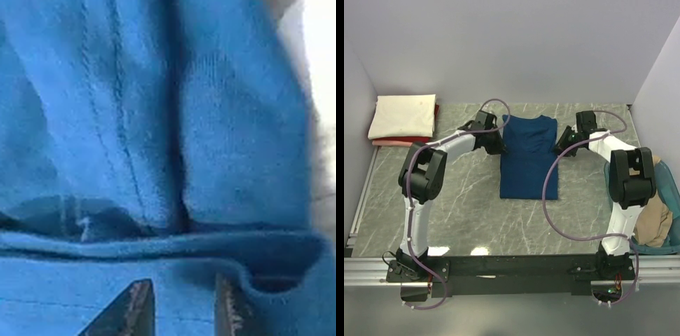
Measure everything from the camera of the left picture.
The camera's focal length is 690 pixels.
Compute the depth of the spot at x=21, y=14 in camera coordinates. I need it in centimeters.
14.1

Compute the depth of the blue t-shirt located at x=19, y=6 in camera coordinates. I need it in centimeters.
14.0

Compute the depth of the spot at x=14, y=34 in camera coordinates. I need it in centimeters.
14.5

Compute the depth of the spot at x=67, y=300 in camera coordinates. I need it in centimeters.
19.2

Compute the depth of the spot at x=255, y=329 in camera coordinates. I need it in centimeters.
11.1

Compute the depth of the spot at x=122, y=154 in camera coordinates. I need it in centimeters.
14.8

